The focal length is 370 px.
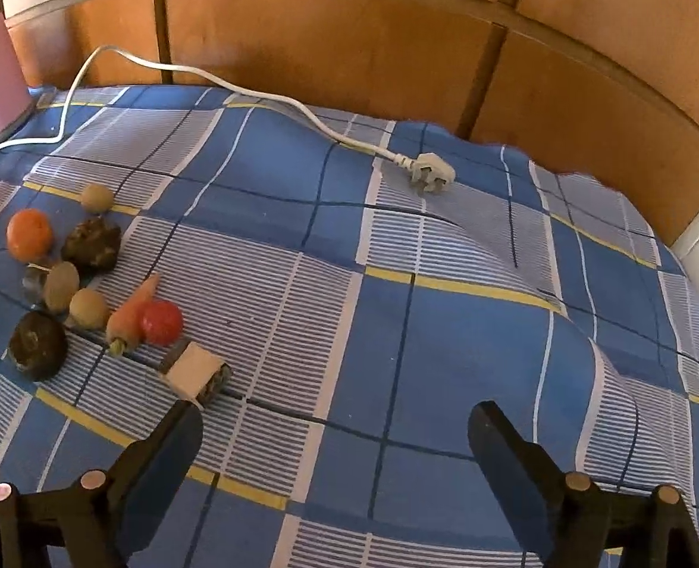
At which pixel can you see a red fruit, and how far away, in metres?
(162,322), 0.182 metres

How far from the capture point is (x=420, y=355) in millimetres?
216

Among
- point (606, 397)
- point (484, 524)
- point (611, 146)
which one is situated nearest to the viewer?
point (484, 524)

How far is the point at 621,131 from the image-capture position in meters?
0.321

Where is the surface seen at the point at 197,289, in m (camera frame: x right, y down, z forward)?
(-0.096, 0.003, 0.219)

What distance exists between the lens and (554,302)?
25.4 cm

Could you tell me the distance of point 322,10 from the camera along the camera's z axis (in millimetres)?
310

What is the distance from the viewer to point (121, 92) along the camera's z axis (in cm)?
36.0

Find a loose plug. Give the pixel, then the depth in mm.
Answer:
(429, 173), 295 mm

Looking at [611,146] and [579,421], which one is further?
[611,146]

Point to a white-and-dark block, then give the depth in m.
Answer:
[197, 370], 0.160 m

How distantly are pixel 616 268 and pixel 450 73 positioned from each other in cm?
26.9

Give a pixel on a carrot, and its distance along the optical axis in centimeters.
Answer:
(134,313), 18.4 centimeters

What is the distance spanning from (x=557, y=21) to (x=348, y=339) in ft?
1.223

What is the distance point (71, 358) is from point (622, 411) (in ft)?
1.147

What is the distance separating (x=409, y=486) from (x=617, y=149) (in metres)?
0.442

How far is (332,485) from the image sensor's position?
0.530 feet

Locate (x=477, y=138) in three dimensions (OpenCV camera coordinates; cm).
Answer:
(15.3, -17.3, 39.3)

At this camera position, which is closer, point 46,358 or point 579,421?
point 46,358

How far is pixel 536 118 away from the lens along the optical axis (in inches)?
13.84

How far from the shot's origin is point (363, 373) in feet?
0.666
